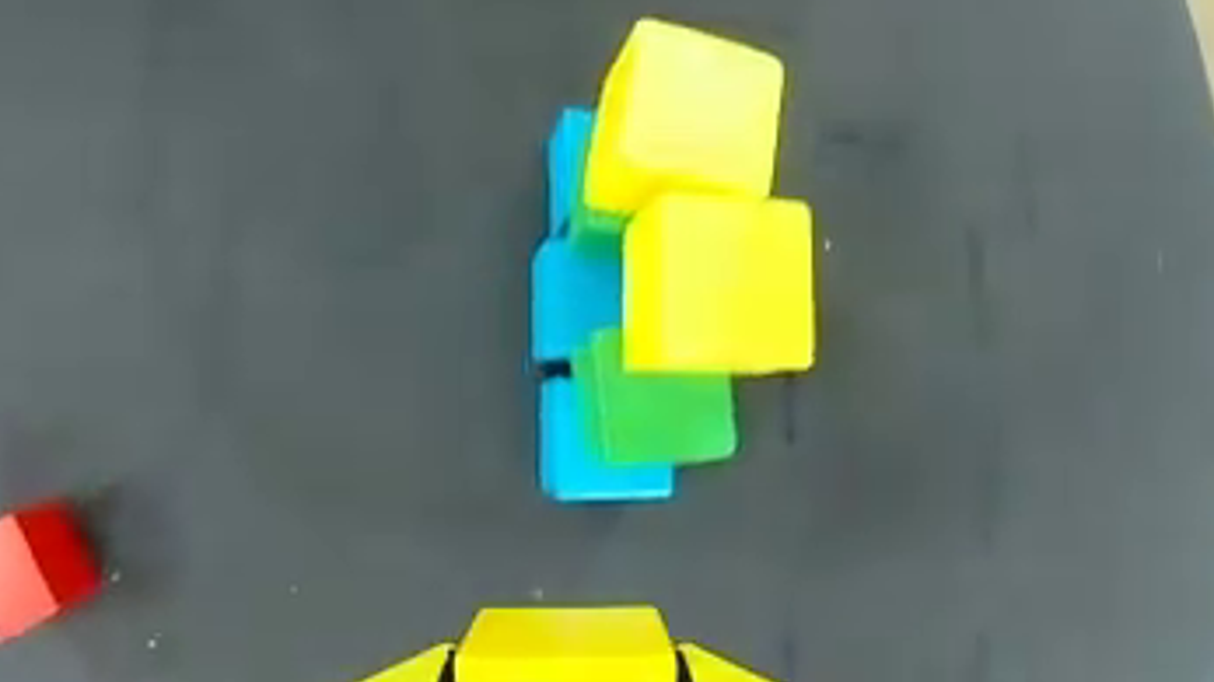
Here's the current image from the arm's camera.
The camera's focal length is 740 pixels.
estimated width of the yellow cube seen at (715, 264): 0.03 meters
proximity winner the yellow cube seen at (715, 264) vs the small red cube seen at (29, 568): the yellow cube
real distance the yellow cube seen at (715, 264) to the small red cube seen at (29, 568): 0.19 meters
